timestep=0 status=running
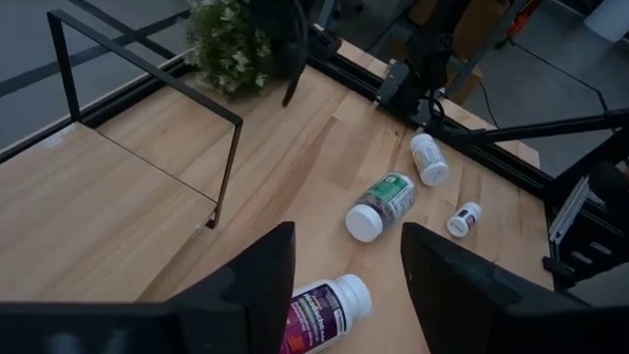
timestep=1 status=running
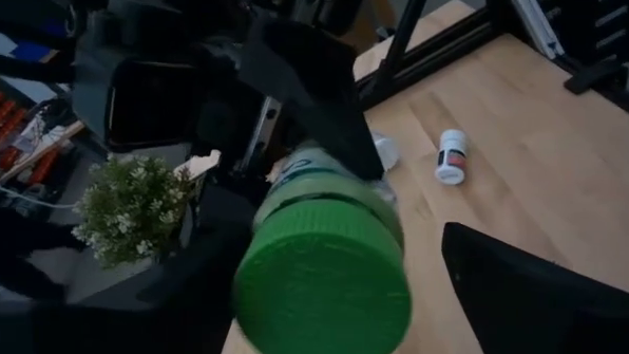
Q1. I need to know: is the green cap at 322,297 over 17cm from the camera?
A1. No

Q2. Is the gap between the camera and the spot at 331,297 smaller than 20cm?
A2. Yes

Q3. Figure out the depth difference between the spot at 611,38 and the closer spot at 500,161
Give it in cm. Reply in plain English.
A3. How much farther the spot at 611,38 is than the spot at 500,161 from the camera: 15.0cm.

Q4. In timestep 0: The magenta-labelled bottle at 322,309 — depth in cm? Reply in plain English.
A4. The camera sees the magenta-labelled bottle at 322,309 at a depth of 33.9cm.

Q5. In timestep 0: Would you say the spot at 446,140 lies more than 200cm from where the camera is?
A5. No

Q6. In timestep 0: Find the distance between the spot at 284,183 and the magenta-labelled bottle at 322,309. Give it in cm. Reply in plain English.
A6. From the spot at 284,183 to the magenta-labelled bottle at 322,309 it is 21.6cm.

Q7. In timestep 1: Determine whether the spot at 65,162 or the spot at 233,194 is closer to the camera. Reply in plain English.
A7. Comparing the spot at 65,162 and the spot at 233,194, the smaller distance from the camera belongs to the spot at 233,194.

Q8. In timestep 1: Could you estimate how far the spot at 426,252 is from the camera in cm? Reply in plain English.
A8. The photo places the spot at 426,252 at a depth of 40.4cm.

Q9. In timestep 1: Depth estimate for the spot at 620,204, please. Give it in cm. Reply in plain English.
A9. The camera sees the spot at 620,204 at a depth of 32.9cm.

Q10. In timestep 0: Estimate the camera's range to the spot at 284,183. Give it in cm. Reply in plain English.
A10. The distance from the camera to the spot at 284,183 is 50.9cm.

